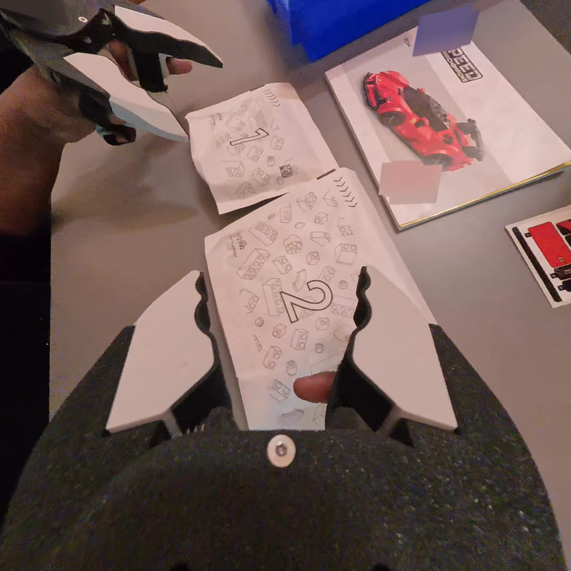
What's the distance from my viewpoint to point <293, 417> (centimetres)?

roughly 16.7 centimetres

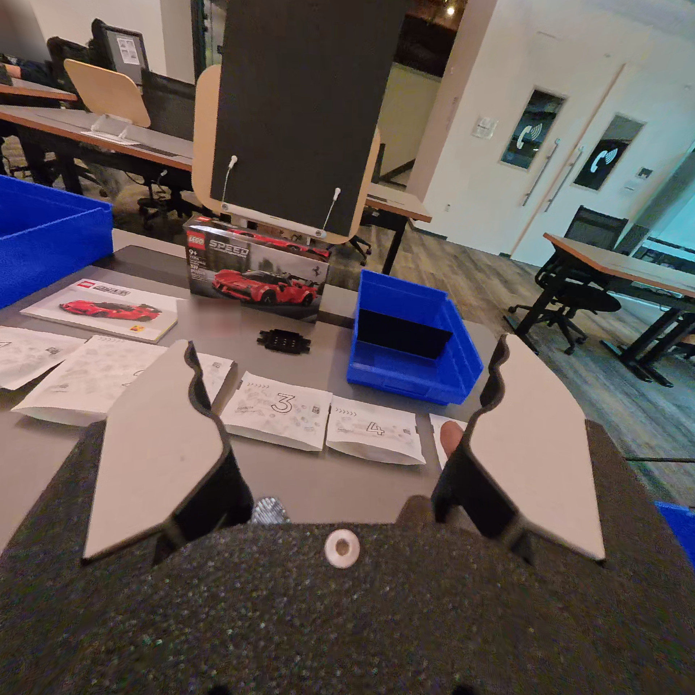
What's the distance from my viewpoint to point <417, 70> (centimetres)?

roughly 468.6 centimetres

